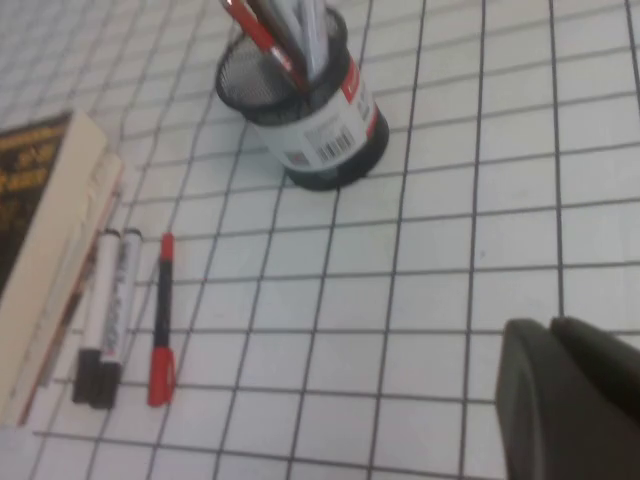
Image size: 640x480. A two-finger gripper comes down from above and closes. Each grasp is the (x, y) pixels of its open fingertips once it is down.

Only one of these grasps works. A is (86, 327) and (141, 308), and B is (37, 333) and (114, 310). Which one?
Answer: A

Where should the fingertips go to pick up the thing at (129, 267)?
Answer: [[69, 347], [152, 323]]

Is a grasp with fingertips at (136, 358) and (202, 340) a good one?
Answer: Yes

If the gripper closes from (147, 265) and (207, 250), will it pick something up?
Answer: No

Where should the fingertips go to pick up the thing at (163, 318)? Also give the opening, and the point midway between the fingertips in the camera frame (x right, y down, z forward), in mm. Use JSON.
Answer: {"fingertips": [[148, 321], [187, 308]], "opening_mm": 33, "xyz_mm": [-105, 50, 439]}

